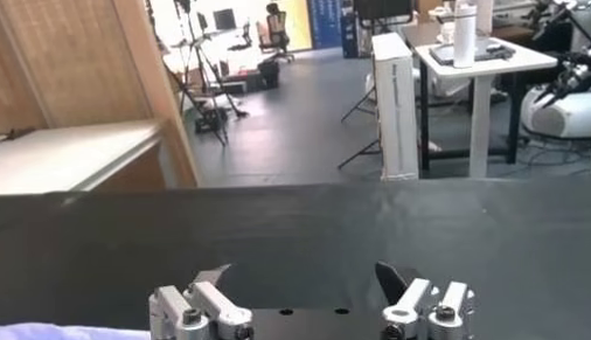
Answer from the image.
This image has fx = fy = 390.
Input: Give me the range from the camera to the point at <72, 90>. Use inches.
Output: Around 65.2in
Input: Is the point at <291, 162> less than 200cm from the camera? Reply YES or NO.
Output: NO
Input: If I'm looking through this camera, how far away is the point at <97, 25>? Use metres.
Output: Around 1.527m
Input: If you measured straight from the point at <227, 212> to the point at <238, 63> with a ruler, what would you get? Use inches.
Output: Around 201.2in
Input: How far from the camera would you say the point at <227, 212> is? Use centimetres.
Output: Around 67.4cm
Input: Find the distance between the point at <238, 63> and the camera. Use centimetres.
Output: Around 548.6cm
